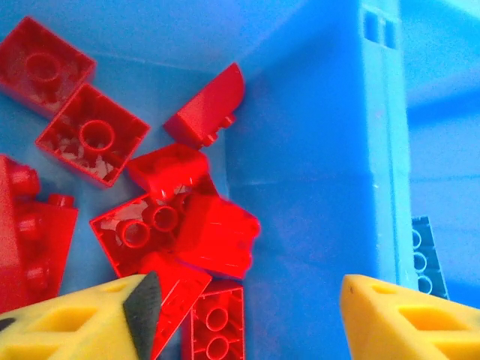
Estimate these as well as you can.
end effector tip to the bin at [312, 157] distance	61 millimeters.
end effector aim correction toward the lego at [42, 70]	Left 91 millimeters, up 60 millimeters.
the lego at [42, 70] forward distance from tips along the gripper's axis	67 millimeters.
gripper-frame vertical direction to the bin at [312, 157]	Up.
